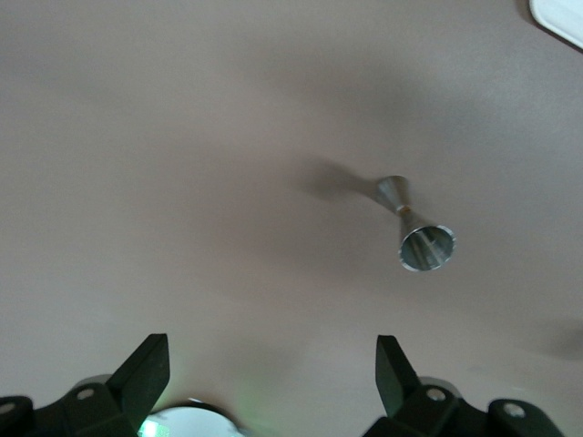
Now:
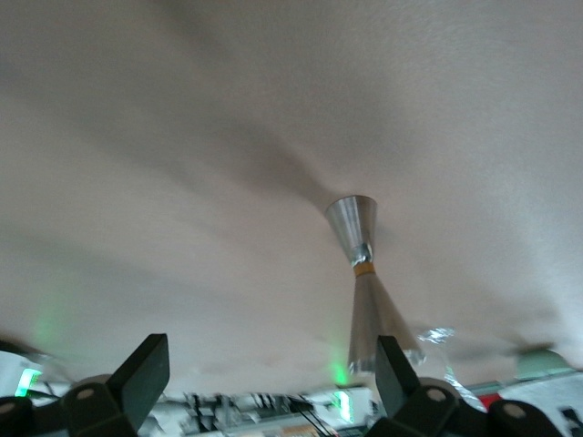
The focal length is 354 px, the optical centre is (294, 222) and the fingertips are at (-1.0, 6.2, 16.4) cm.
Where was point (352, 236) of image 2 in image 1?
[393, 199]
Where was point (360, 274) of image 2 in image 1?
[402, 214]
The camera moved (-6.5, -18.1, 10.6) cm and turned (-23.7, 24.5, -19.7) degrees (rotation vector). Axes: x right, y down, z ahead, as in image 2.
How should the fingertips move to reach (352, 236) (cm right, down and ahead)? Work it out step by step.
In image 1: (393, 199)
Lens distortion: small
Corrected for the turn = (393, 199) rotated by (23.7, -24.5, 19.7) degrees = (271, 55)
Disparity in y = 55 - 236 = -181 px
Pixels from centre = 55 - 222 = -167 px
Depth = (focal length * move down - pixels from centre * move ahead) / disparity = (354 * (-18.1) - (-167) * 10.6) / (-181) = (-6407.4 - (-1770.2)) / (-181) = -4637.2 / (-181) = 25.6 cm
Right of the camera = (x - centre x) * depth / focal length = (352 - 294) * 25.6 / 354 = 4.2 cm
Down from the camera = (y - centre y) * depth / focal length = (236 - 222) * 25.6 / 354 = 1.0 cm
From the fingertips = (right, down, depth) - fingertips = (4.2, 1.0, 25.6) - (-1.0, 6.2, 16.4) = (5.2, -5.2, 9.2) cm
Between the fingers? no
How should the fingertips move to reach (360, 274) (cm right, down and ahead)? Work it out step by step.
In image 1: (402, 214)
Lens distortion: small
Corrected for the turn = (402, 214) rotated by (23.7, -24.5, 19.7) degrees = (273, 75)
Disparity in y = 75 - 274 = -199 px
Pixels from centre = 75 - 222 = -147 px
Depth = (focal length * move down - pixels from centre * move ahead) / disparity = (354 * (-18.1) - (-147) * 10.6) / (-199) = (-6407.4 - (-1558.2)) / (-199) = -4849.2 / (-199) = 24.4 cm
Right of the camera = (x - centre x) * depth / focal length = (360 - 294) * 24.4 / 354 = 4.5 cm
Down from the camera = (y - centre y) * depth / focal length = (274 - 222) * 24.4 / 354 = 3.6 cm
From the fingertips = (right, down, depth) - fingertips = (4.5, 3.6, 24.4) - (-1.0, 6.2, 16.4) = (5.5, -2.6, 8.0) cm
Between the fingers? no
